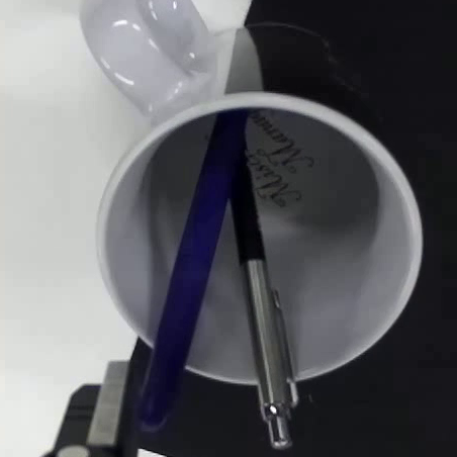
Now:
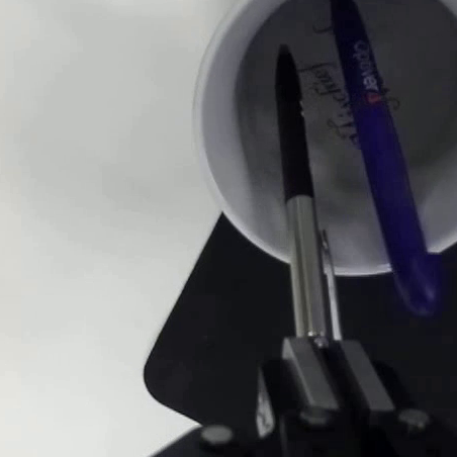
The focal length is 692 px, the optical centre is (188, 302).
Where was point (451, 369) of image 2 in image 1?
[398, 389]
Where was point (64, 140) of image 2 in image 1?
out of view
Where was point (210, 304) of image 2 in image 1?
hidden
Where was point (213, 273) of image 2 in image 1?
hidden
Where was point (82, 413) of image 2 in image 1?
out of view
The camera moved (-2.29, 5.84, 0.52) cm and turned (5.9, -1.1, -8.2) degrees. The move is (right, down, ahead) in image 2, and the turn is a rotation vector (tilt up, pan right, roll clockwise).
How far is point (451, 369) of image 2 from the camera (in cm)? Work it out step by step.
Same point in image 1: (398, 389)
Lens distortion: small
Corrected for the turn = (398, 389) rotated by (-5.9, 1.1, 8.2) degrees = (397, 494)
Shift in y = 494 − 369 = 125 px
Pixels from centre = 494 − 302 = 192 px
Depth = (focal length × move down − pixels from centre × move ahead) / shift = (692 × 5.84 − 192 × 0.52) / 125 = (4041.28 − 99.84) / 125 = 3941.44 / 125 = 31.5 cm
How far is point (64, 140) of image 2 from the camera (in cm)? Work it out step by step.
Same point in image 1: out of view, so can't triangulate
Depth ≈ 30.8 cm
